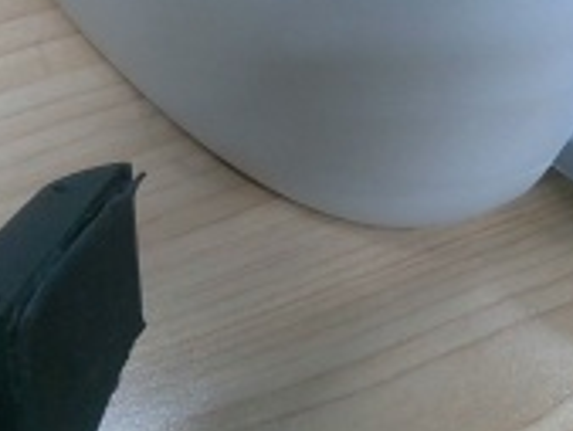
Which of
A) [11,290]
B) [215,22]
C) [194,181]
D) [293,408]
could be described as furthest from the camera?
[194,181]

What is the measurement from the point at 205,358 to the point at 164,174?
4.4 cm

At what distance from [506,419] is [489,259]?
0.035 m

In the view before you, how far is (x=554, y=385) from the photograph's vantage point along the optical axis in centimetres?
15.1

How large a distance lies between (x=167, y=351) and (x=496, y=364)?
0.067 m

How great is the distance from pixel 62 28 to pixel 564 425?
0.150 meters

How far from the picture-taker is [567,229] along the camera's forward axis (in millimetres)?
169

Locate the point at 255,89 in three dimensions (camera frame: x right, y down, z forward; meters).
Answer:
(-0.005, -0.023, 0.133)

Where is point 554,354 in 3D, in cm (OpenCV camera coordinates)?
(5.6, 2.9, 15.4)

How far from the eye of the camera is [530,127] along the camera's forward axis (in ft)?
0.422

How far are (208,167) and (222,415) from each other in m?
0.056

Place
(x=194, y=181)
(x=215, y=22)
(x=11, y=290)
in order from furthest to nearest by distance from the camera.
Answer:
(x=194, y=181) → (x=215, y=22) → (x=11, y=290)

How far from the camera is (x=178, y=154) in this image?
0.566 feet

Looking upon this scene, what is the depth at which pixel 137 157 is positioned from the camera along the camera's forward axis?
0.563 ft

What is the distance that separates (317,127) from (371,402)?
5.6 centimetres

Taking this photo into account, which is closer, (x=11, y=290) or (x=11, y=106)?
(x=11, y=290)

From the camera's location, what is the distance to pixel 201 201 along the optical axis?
6.57 inches

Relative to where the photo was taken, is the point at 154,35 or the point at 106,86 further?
the point at 106,86

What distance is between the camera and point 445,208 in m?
0.152

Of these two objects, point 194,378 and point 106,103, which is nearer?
point 194,378

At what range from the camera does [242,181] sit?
170mm

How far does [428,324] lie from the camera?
15.6 cm

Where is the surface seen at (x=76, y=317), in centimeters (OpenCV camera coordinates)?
(-2.2, 1.1, 8.0)
